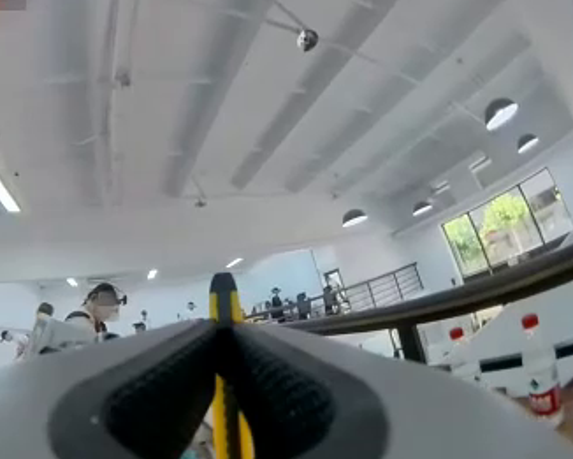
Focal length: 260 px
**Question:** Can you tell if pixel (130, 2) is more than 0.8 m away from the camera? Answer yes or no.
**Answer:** Yes

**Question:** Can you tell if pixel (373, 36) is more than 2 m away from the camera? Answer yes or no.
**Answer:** Yes

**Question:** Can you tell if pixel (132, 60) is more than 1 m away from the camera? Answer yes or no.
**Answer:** Yes

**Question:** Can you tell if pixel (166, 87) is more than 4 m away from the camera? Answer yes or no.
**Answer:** No

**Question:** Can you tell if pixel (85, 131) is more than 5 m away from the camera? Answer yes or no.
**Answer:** No

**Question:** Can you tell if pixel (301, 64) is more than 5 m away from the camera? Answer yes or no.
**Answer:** No

